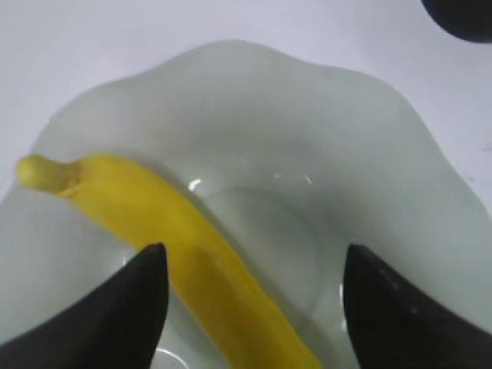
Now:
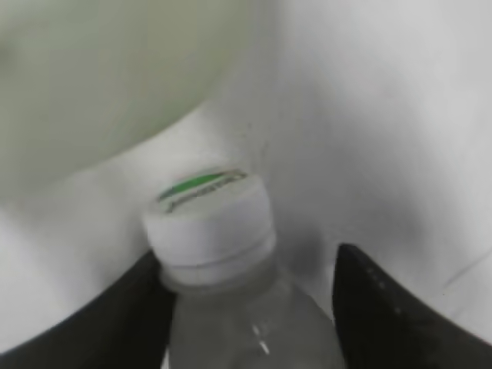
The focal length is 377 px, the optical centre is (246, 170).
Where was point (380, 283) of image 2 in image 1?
on the gripper
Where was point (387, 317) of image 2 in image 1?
on the gripper
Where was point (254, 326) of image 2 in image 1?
out of view
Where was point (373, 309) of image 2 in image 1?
on the gripper
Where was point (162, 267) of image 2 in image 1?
on the gripper
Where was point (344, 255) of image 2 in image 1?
on the gripper
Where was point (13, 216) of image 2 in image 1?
out of view
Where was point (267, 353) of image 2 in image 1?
out of view
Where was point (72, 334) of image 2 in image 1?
on the gripper
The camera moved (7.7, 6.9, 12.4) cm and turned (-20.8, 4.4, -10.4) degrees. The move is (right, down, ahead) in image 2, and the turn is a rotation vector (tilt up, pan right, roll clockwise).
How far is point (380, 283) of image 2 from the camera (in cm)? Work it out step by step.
In image 1: it moves with the camera, so can't triangulate
Depth ≈ 9.2 cm
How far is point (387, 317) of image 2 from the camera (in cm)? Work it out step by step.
In image 1: it moves with the camera, so can't triangulate
Depth ≈ 8.0 cm
